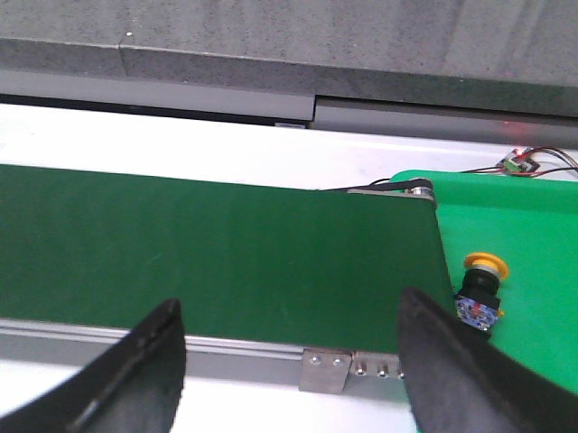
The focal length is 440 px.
1. From the camera, how far is the button at (480, 284)? Answer in cm.
38.1
2. Tell me the distance from the camera to the roller bracket at (422, 192). Answer in cm.
40.0
3. I'm trying to tell which is farther from the camera, the spot at pixel (276, 106) or the belt at (209, 244).
spot at pixel (276, 106)
4. How far does the green tray at (524, 234) lie from the point of view of this shot? Answer in cm.
46.0
5. In terms of distance from the camera, does the spot at pixel (321, 299) exceed the spot at pixel (475, 218)? Reply YES or NO.
NO
